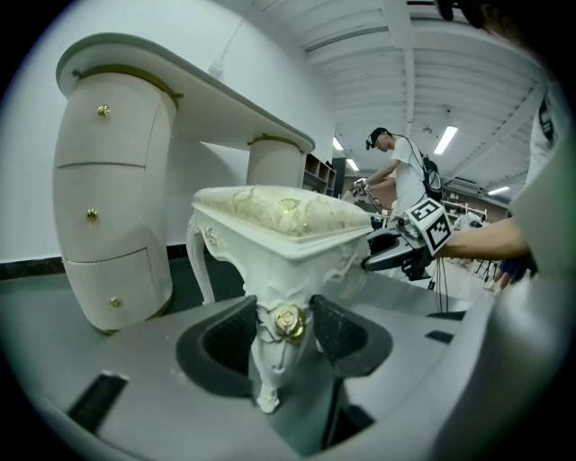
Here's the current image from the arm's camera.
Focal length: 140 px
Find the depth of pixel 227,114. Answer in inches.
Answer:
15.7 in.
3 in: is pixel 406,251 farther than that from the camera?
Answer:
Yes.
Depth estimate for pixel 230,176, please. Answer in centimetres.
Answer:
88.3 cm.
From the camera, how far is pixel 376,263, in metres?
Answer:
0.190 m.
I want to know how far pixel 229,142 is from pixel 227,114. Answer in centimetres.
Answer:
31.4 cm.
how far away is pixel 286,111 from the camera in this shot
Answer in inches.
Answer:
43.0 in.
